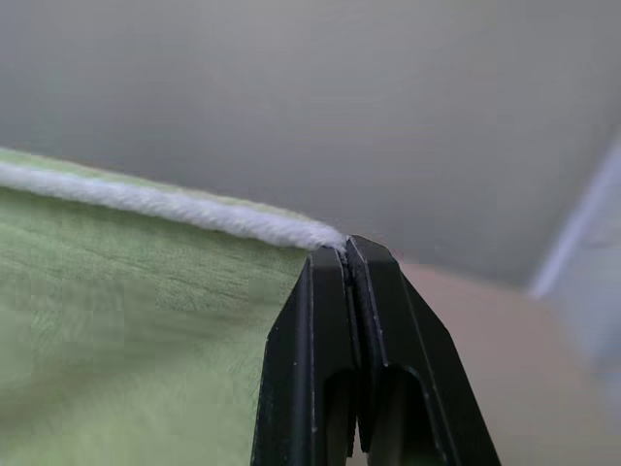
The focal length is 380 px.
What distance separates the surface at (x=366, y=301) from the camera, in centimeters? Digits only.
7.2
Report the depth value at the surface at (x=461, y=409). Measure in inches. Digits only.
2.3
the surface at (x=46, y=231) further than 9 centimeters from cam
Yes
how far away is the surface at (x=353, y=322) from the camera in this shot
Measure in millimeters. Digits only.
74
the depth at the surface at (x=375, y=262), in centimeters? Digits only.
7.9
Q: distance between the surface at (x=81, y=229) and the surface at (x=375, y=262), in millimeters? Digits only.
84
